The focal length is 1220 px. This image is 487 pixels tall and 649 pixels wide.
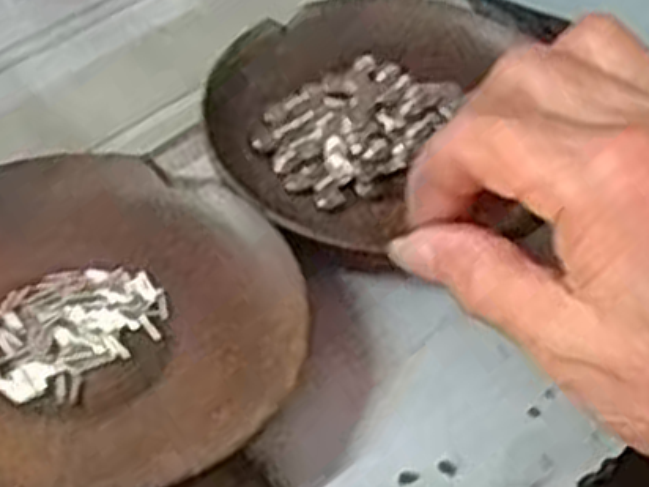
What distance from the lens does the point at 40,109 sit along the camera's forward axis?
1.276ft

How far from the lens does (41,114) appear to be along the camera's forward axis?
388mm

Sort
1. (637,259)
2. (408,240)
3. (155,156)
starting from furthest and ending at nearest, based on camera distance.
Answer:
(155,156), (408,240), (637,259)

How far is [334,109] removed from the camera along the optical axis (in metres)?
0.378

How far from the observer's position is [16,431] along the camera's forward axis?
288 millimetres

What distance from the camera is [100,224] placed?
1.105 ft

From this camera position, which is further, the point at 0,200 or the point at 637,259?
the point at 0,200

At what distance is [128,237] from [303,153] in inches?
2.35

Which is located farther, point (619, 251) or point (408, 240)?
point (408, 240)

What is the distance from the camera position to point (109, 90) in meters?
0.398

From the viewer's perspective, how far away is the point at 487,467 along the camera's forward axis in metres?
0.299

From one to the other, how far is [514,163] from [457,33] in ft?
0.446

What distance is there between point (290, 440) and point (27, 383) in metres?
0.067

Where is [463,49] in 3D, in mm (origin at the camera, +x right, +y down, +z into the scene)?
(45, -63, 400)

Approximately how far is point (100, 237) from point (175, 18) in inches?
4.82

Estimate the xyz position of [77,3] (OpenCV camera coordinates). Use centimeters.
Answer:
(-8.7, -8.5, 43.1)

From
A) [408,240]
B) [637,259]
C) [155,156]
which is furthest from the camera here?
[155,156]

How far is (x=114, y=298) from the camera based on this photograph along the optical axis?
32.2 cm

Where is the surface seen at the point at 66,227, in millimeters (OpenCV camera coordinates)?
(-71, -4, 336)

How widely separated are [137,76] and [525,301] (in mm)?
174

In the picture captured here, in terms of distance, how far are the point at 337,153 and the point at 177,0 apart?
0.364ft

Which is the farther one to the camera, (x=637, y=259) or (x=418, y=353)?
(x=418, y=353)

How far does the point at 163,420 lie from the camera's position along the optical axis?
290 mm
